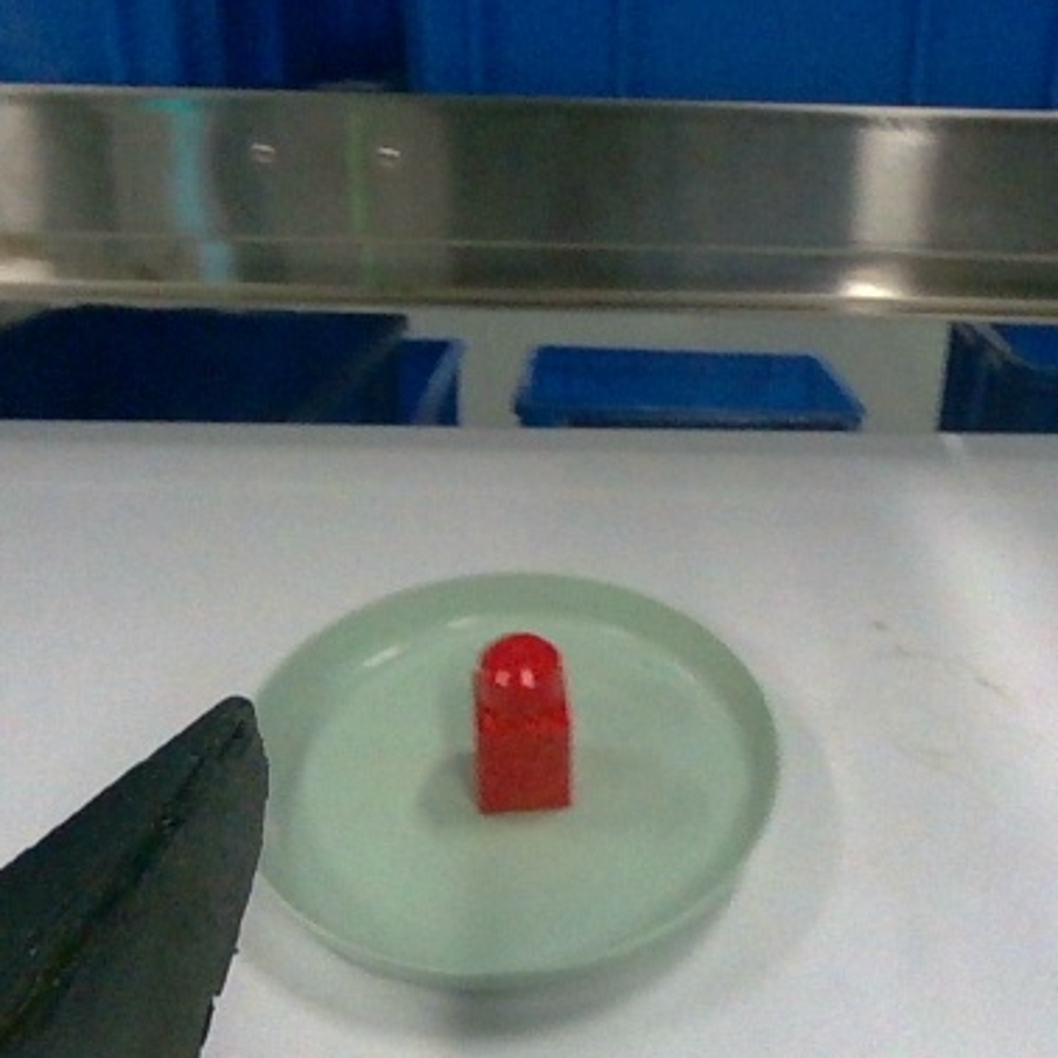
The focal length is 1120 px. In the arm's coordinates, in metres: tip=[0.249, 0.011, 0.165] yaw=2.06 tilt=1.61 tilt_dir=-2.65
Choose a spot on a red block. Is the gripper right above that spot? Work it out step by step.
Red block: at (519, 726)
Going straight down, the gripper lands: below the picture
Offset right in the picture ≈ -0.040 m
Offset up in the picture ≈ 0.188 m
Picture right, in the arm's axes = (cos(yaw), sin(yaw)) = (cos(2.06), sin(2.06)) = (-0.470, 0.883)
Picture up, in the arm's axes = (-sin(yaw), cos(yaw)) = (-0.883, -0.470)
Move = offset right * picture right + offset up * picture up = -0.040 * (-0.470, 0.883) + 0.188 * (-0.883, -0.470) = (-0.147, -0.124) m
New position = tip + move = (0.249, 0.011) + (-0.147, -0.124) = (0.102, -0.113) m
Distance to move = sqrt((-0.147)^2 + (-0.124)^2) = 0.192 m
Lined up (within 0.02 m)? 0.192 >= 0.02, so no
